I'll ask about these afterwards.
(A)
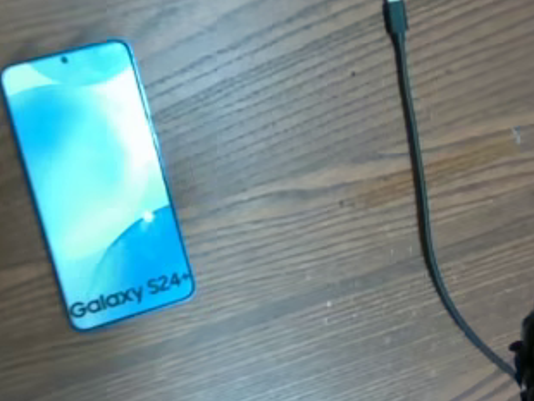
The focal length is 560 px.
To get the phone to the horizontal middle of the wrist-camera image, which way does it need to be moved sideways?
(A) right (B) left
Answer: A
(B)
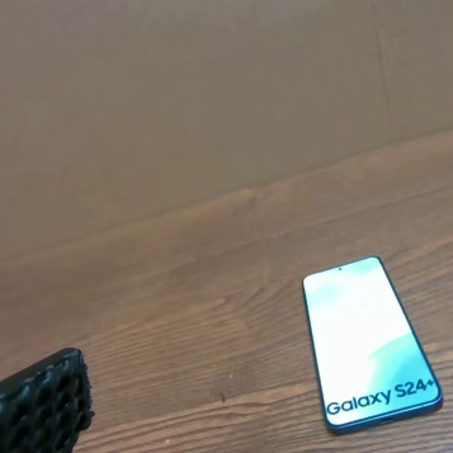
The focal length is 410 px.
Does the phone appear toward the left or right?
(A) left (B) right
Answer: B
